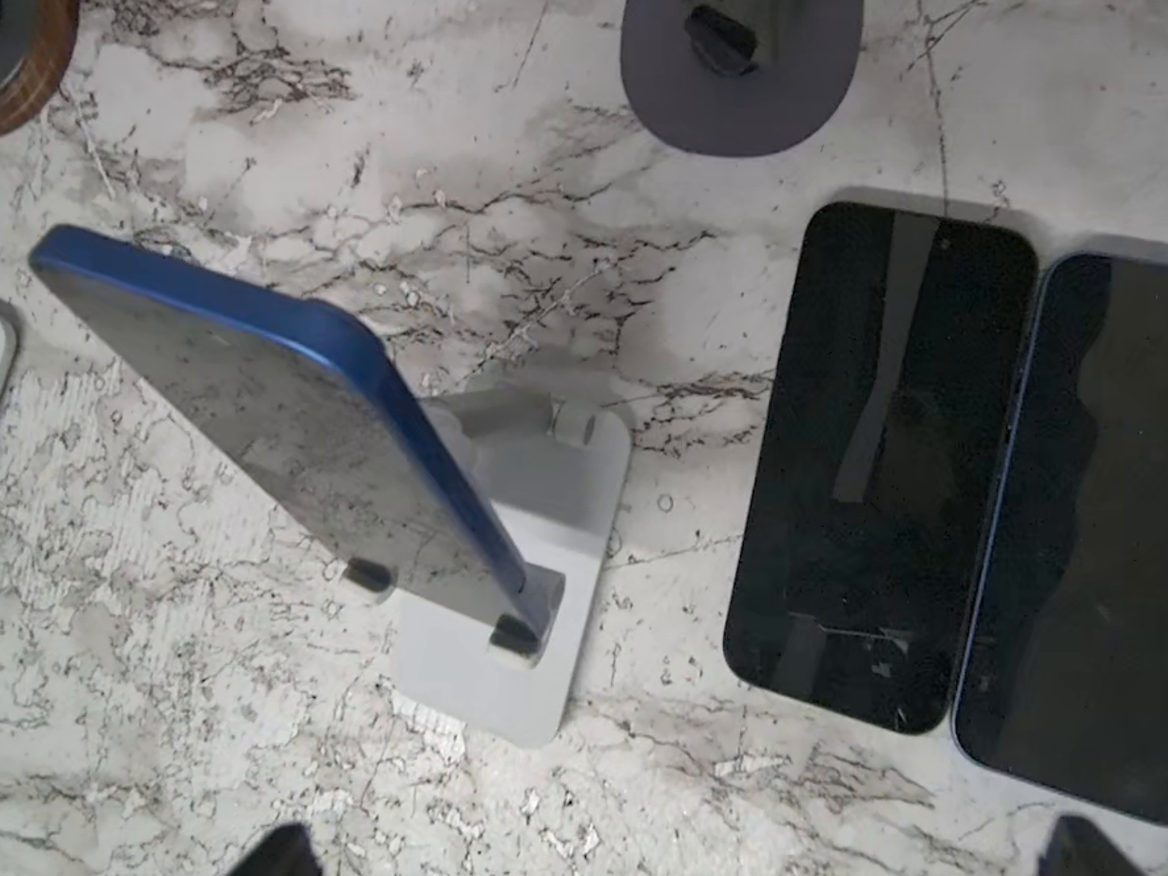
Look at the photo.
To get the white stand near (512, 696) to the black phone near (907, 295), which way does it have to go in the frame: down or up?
Up.
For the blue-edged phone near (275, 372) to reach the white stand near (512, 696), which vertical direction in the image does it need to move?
Down.
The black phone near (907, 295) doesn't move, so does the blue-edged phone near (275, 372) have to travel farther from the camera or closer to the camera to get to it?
Farther.
